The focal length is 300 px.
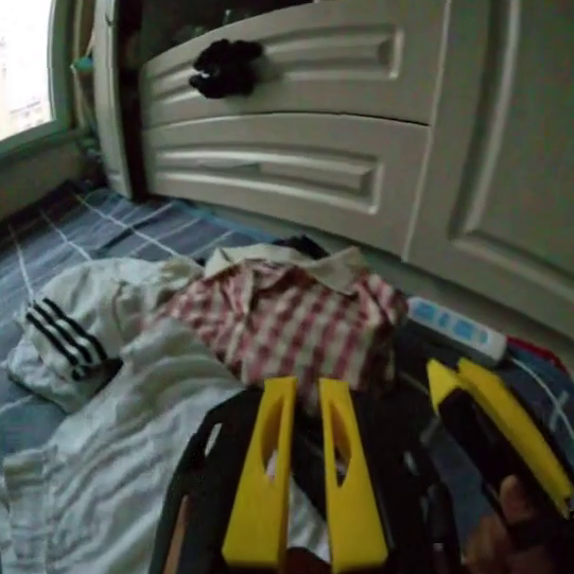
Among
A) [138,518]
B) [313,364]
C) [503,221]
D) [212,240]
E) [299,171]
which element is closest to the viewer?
[138,518]

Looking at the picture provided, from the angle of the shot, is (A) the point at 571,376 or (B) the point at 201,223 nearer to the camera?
(A) the point at 571,376

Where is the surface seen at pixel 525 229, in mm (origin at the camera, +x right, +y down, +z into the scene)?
(429, -139, 453)

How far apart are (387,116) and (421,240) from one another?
0.871ft

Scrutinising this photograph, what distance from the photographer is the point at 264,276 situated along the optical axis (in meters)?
0.52

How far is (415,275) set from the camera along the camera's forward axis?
2.210 ft

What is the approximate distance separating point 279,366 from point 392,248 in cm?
42.8

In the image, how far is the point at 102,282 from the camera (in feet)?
1.80

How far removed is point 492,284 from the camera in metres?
0.53

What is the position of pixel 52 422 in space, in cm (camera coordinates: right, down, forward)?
(-43.6, 20.6, 40.9)

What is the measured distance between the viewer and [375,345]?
401mm

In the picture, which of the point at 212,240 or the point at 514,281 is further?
the point at 212,240

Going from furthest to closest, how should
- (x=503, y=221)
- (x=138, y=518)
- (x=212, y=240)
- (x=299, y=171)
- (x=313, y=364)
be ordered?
(x=212, y=240)
(x=299, y=171)
(x=503, y=221)
(x=313, y=364)
(x=138, y=518)

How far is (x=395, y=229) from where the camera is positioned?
64.0cm

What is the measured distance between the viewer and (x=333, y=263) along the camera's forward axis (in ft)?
1.71

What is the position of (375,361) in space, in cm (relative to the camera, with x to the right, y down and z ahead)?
(12.5, 10.1, 40.1)

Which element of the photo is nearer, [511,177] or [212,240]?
[511,177]

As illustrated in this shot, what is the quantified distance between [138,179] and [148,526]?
1.42 meters

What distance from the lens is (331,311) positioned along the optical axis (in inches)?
17.32

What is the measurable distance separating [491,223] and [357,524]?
0.60 metres

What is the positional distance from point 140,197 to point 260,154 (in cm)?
77.6

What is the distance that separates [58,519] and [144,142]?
1381mm

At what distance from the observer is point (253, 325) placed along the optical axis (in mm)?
432
